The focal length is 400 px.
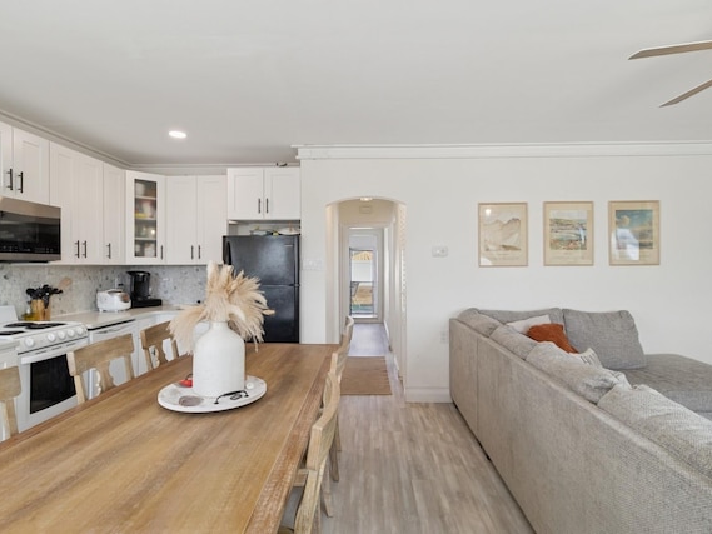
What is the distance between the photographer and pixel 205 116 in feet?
10.3

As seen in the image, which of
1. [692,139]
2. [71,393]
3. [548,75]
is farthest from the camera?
[692,139]

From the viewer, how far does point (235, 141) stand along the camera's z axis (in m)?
3.79

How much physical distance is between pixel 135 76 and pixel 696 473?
3.16 metres

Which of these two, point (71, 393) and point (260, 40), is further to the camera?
point (71, 393)

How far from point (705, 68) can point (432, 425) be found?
3106 mm

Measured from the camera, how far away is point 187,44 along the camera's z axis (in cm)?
213

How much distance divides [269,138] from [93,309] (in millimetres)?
2545

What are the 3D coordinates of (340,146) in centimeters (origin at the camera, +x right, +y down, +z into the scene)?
(-15, -119, 394)

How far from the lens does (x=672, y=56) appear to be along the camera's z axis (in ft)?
7.57

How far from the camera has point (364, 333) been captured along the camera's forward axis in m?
8.00

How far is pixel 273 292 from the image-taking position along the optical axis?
12.6 ft

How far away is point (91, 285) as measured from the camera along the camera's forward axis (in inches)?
163

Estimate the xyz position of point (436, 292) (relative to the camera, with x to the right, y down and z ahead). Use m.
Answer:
(0.81, 0.25, 4.00)

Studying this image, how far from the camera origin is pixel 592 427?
136 cm

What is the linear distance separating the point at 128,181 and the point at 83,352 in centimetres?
292

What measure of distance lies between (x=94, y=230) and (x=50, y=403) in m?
1.60

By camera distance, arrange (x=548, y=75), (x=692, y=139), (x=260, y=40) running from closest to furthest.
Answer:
(x=260, y=40)
(x=548, y=75)
(x=692, y=139)

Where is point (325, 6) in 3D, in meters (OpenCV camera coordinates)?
(-0.14, -1.19, 1.83)

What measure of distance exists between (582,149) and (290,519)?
13.2 ft

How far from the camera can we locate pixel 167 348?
3859mm

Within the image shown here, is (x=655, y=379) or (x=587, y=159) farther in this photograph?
(x=587, y=159)

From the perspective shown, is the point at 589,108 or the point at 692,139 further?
the point at 692,139
